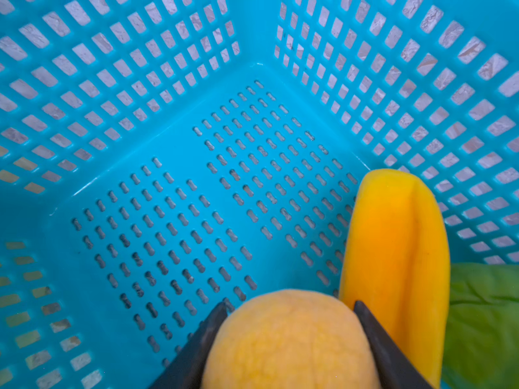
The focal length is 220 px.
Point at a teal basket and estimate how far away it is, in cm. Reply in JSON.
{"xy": [177, 202], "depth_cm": 15.4}
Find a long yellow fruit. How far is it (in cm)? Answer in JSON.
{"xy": [393, 242], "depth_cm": 10.6}
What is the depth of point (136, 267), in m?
0.14
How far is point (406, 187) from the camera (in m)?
0.12
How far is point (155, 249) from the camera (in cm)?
14.5
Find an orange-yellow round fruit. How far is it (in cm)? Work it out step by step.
Location: (288, 344)
Opposite edges: (215, 339), (367, 339)
Apparent size = 367 − 215 = 152 px
True size ≈ 4.8 cm
Depth = focal length × true size ÷ apparent size = 220 × 4.8 ÷ 152 = 6.9 cm
